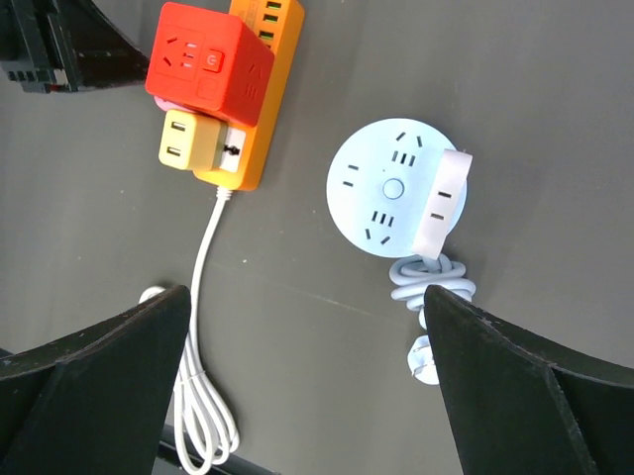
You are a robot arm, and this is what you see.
Relative to the white plastic adapter block seen at (434, 227), is the camera's pointing error a leftward one?
[A] yes [B] no
-> [A] yes
In image pixel coordinates, with x growing rightward, does the orange power strip have a smaller x value than the white plastic adapter block seen at (434, 227)?
[A] no [B] yes
-> [B] yes
If the robot was trying to centre the red plug, did its aim overshoot to the right?
[A] no [B] yes
-> [B] yes
If the red plug were pushed a little toward the left edge of the frame, would it get farther from the centre?
[A] no [B] yes
-> [B] yes
